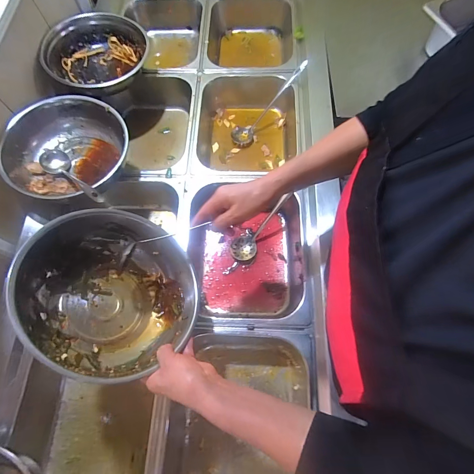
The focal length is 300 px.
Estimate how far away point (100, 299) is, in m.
0.428
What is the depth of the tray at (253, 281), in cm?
67.3
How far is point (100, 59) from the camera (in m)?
0.726
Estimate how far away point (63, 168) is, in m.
0.611
